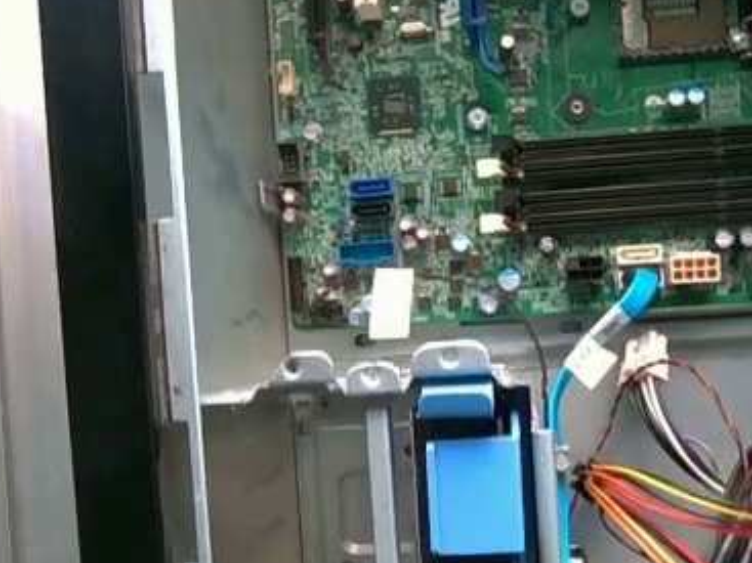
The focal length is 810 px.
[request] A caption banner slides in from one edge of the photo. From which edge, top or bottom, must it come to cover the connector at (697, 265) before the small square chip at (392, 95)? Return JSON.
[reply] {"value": "bottom"}
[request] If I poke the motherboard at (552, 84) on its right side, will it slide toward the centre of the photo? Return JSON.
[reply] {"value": "yes"}
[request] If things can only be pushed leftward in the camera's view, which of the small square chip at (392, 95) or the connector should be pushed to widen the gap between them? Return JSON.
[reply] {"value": "the small square chip"}
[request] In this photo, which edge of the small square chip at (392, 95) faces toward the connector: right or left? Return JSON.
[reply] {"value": "right"}
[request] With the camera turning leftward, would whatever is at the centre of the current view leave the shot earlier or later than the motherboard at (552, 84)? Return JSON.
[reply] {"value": "later"}
